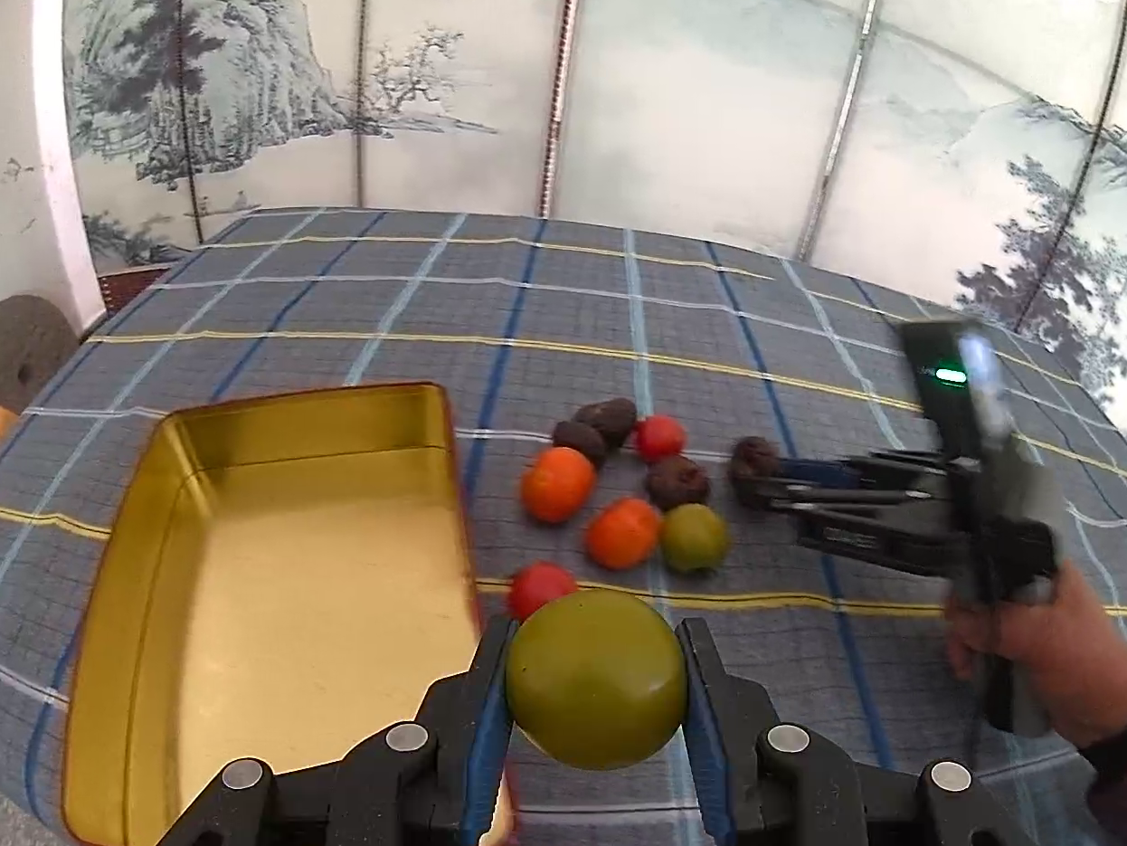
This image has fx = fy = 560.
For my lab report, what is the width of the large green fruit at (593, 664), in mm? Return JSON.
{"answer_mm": 33}
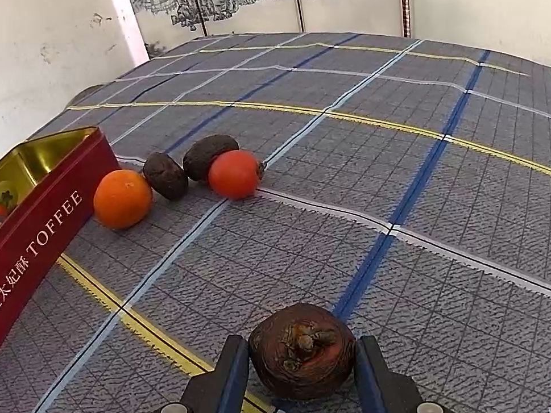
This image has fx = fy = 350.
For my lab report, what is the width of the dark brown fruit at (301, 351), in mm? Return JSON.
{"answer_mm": 34}
